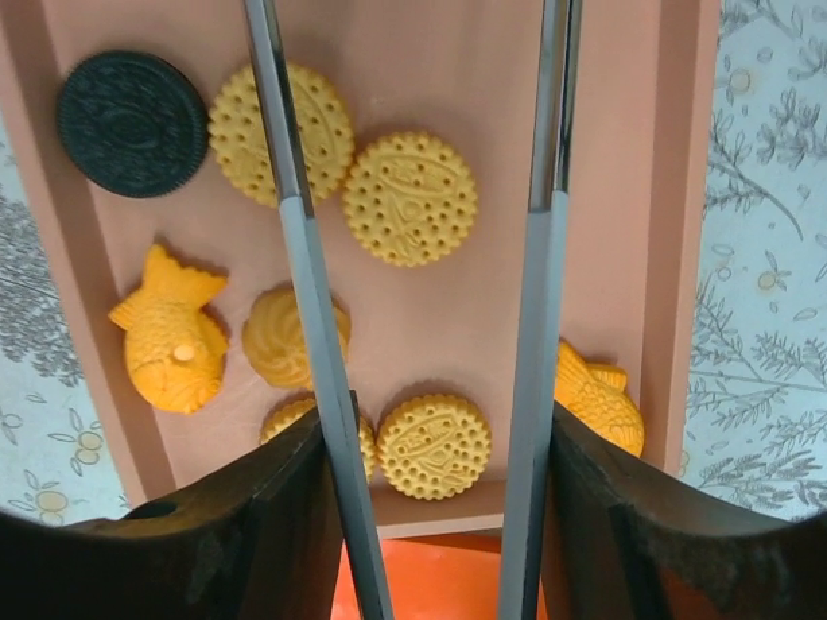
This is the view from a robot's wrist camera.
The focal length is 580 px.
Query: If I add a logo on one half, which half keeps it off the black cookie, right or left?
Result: right
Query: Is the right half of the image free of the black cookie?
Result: yes
